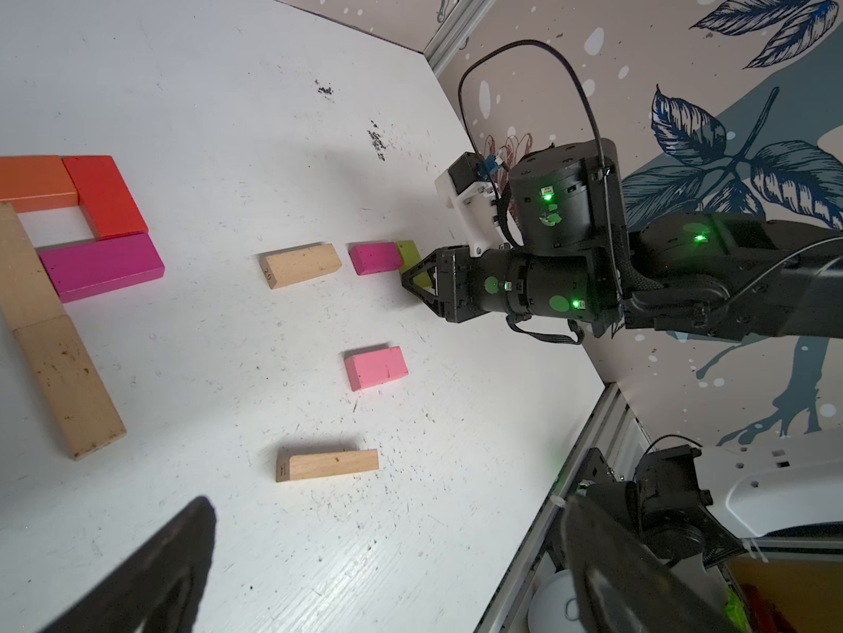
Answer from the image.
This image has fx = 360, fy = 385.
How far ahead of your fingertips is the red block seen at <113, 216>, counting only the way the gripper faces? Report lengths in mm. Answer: 185 millimetres.
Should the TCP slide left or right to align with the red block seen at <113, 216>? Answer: Left.
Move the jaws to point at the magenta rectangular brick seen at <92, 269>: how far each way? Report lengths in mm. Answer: Left: 189 millimetres and up: 7 millimetres.
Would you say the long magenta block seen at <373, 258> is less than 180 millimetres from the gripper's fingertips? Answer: No.
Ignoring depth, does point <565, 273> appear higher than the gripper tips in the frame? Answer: Yes.
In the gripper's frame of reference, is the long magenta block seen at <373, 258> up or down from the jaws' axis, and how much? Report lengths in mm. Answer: Down: 40 millimetres.
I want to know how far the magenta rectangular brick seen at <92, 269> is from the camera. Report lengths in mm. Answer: 227 millimetres.
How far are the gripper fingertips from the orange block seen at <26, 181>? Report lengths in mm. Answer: 289 millimetres.
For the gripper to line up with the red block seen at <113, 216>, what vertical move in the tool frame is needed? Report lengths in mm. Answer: Up: 31 millimetres.
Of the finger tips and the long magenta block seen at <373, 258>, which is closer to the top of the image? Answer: The long magenta block seen at <373, 258>.
